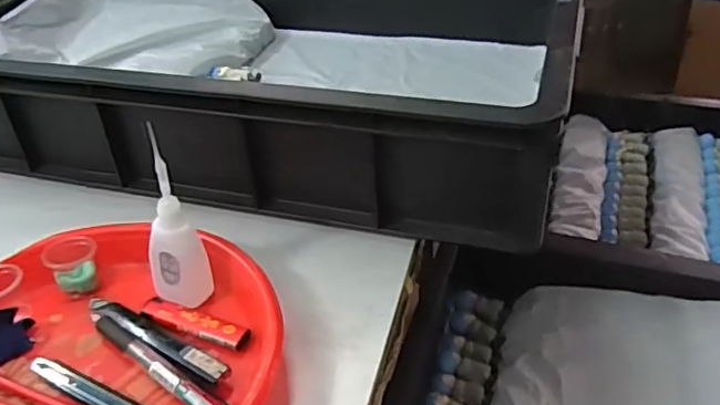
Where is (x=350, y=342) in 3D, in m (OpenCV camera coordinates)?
(-0.007, 0.093, 0.426)

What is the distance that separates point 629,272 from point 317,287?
1.258 ft

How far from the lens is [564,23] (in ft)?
1.735

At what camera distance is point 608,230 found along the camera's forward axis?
2.769 ft

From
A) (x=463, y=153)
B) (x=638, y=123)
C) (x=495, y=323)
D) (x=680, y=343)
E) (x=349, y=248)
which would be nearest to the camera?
(x=463, y=153)

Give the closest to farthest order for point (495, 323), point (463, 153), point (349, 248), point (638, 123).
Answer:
point (463, 153)
point (349, 248)
point (495, 323)
point (638, 123)

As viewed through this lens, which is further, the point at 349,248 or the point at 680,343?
the point at 680,343

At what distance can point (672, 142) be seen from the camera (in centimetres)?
98.1

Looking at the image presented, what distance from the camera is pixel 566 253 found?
27.83 inches

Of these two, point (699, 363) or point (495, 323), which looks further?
point (495, 323)

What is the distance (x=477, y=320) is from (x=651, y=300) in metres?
0.178

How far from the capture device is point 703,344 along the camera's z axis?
25.24 inches

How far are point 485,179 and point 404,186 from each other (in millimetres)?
59

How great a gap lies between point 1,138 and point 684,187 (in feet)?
2.747

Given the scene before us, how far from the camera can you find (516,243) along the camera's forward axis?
47.6 centimetres

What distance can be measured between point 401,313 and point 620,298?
332 millimetres

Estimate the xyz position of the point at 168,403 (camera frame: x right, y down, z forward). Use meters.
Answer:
(-0.116, 0.122, 0.385)

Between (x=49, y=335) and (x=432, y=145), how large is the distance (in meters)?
0.299

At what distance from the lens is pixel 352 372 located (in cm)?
40.6

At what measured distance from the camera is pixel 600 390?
62.1 centimetres

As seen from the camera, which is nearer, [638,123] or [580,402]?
[580,402]

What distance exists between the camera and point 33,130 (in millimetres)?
573

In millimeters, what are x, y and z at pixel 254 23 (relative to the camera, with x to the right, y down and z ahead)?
(-133, -224, 793)
